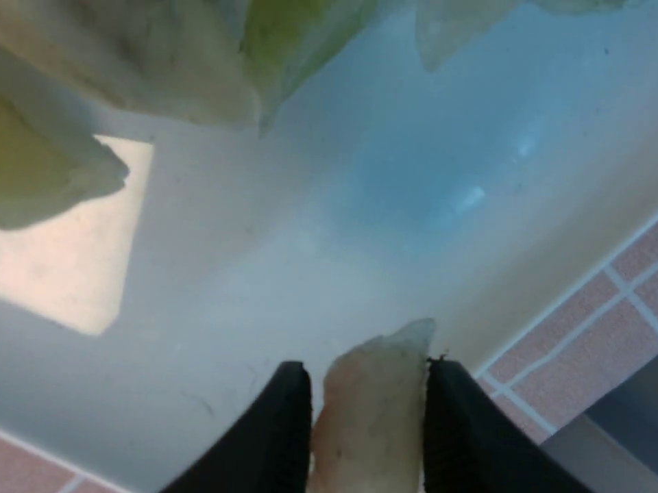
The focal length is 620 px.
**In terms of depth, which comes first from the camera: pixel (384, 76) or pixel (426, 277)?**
pixel (384, 76)

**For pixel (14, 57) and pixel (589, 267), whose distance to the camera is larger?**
pixel (589, 267)

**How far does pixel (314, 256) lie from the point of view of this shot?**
15.1 cm

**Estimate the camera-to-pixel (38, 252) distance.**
13.6 cm

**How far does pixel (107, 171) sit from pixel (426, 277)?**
8.0 cm

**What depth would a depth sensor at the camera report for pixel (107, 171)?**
13.0 cm

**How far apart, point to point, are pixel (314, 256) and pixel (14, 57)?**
7.3 cm

